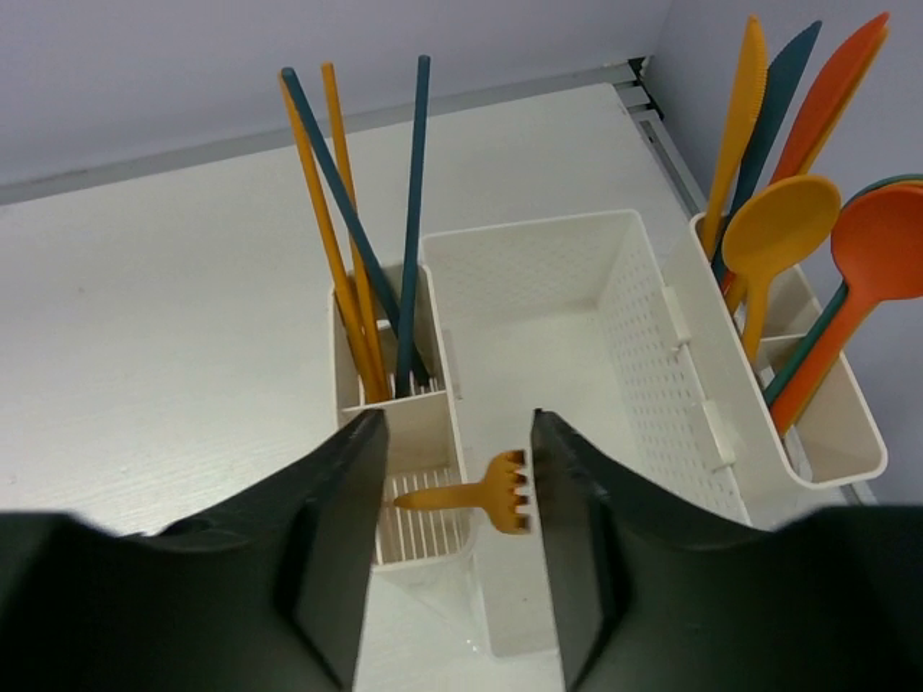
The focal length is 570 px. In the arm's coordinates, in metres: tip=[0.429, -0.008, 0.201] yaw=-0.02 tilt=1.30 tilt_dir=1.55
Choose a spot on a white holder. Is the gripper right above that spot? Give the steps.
White holder: at (636, 276)
Spot straight below the gripper: (451, 521)
Error right in the picture ≈ 0.100 m
Error up in the picture ≈ 0.124 m
Picture right, in the arm's axes = (cos(yaw), sin(yaw)) = (cos(-0.02), sin(-0.02)) = (1.000, -0.020)
Picture up, in the arm's axes = (-sin(yaw), cos(yaw)) = (0.020, 1.000)
Move = error right * picture right + error up * picture up = 0.100 * (1.000, -0.020) + 0.124 * (0.020, 1.000) = (0.102, 0.122) m
New position = tip + move = (0.429, -0.008) + (0.102, 0.122) = (0.531, 0.114) m
Length of the move = sqrt(0.102^2 + 0.122^2) = 0.159 m
Lined up (within 0.02 m)? 0.159 >= 0.02, so no
